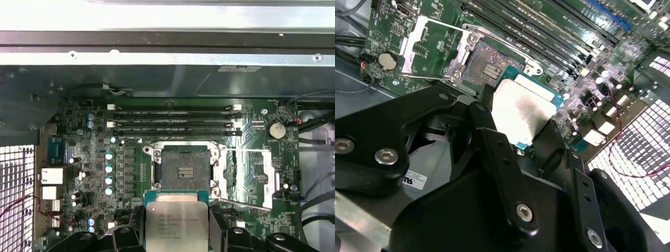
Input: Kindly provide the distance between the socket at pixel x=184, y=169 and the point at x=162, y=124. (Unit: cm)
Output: 6.1
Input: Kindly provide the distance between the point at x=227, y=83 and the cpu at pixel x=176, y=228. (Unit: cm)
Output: 13.7
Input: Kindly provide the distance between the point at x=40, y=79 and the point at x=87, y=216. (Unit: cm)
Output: 16.8
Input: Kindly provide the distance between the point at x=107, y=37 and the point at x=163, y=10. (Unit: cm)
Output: 21.1
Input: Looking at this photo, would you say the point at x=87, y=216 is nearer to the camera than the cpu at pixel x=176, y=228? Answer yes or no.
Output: no
